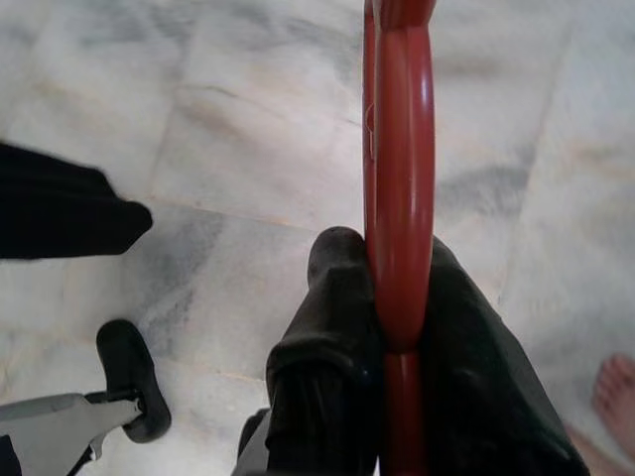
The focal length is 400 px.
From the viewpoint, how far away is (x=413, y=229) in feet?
0.191

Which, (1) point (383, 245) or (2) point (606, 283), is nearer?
(1) point (383, 245)

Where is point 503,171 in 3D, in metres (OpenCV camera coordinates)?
(0.295, -0.101, 0.634)

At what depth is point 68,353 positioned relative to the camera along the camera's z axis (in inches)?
24.78

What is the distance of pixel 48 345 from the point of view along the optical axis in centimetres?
63.3

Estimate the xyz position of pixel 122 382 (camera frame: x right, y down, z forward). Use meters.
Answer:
(-0.284, 0.214, 0.579)

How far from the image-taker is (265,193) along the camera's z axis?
2.086ft

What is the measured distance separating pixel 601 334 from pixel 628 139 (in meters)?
0.312

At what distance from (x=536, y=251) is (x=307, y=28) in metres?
0.516

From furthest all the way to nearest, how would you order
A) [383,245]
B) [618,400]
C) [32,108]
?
[32,108] → [618,400] → [383,245]

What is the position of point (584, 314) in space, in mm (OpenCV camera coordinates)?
(413, 124, 616)

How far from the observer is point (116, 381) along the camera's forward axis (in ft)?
1.902

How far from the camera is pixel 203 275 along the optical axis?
24.73 inches

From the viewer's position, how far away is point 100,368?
2.049 feet

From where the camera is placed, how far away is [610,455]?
1.926ft

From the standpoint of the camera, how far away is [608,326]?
61.6 centimetres

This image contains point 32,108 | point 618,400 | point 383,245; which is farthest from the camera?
point 32,108

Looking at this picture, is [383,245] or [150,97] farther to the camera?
[150,97]

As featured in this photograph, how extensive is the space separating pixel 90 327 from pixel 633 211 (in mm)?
872

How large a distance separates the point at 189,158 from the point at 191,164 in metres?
0.011

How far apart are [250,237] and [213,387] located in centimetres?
23.6

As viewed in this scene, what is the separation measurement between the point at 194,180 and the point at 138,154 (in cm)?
10.6
